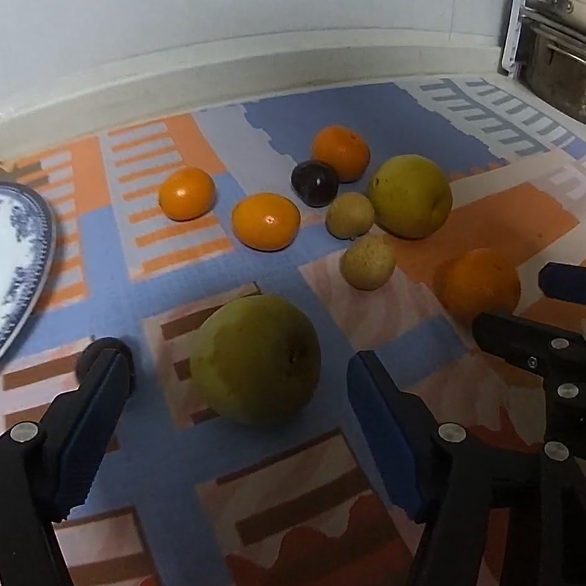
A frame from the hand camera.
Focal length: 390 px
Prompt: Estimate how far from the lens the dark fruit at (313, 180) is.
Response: 22.9 centimeters

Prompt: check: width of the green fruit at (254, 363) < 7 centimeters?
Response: yes

